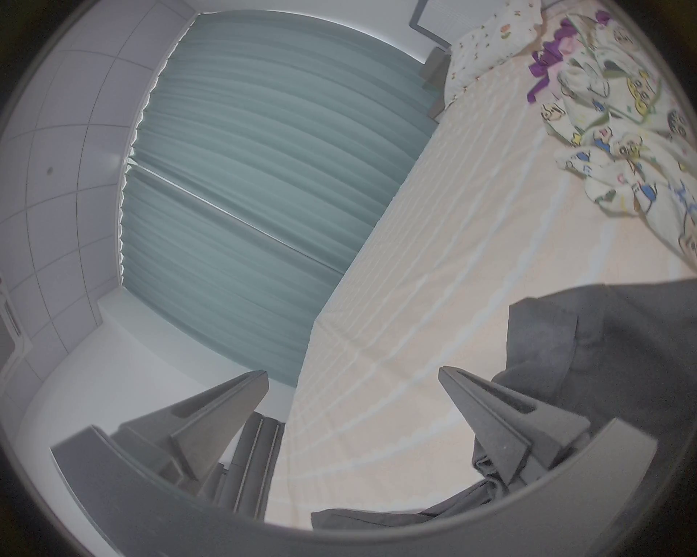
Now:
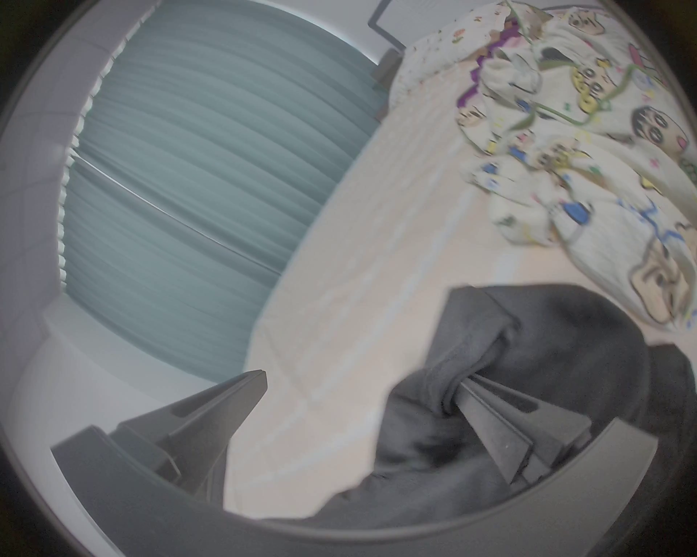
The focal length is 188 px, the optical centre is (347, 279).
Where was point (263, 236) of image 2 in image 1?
[325, 235]
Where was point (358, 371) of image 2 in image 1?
[481, 343]
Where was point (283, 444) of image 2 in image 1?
[373, 431]
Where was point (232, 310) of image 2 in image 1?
[291, 307]
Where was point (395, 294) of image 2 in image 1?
[512, 268]
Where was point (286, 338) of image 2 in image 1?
[368, 327]
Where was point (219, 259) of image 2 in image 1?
[281, 257]
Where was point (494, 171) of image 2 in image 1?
[587, 159]
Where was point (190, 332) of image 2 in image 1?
[248, 326]
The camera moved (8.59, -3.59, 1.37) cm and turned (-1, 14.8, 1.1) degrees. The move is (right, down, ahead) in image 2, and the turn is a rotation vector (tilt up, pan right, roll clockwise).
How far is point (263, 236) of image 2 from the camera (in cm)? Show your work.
Match in image 1: (325, 235)
Lens distortion: small
With the camera's turn undone = (325, 235) rotated by (1, -14.8, -1.1) degrees = (272, 229)
Shift in x = 272 - 263 = 9 px, too small to triangulate
Depth by eye ~ 124.7 cm
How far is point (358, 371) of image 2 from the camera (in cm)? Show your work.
Match in image 1: (481, 343)
Lens distortion: too large to triangulate
Depth by eye ~ 19.1 cm
